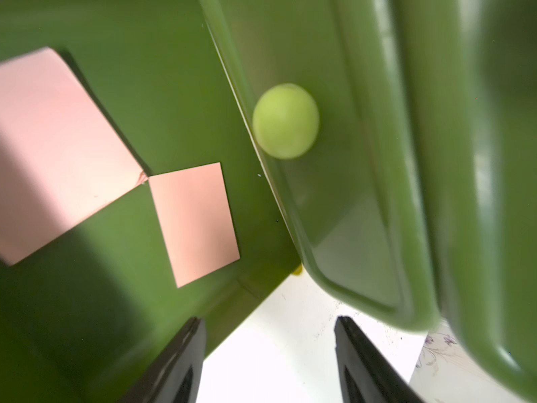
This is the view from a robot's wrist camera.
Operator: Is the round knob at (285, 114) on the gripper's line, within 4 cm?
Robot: no
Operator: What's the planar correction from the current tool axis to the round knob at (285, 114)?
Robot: 0.6 cm right; 7.8 cm up
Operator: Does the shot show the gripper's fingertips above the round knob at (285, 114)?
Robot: no
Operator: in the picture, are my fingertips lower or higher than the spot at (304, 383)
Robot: higher
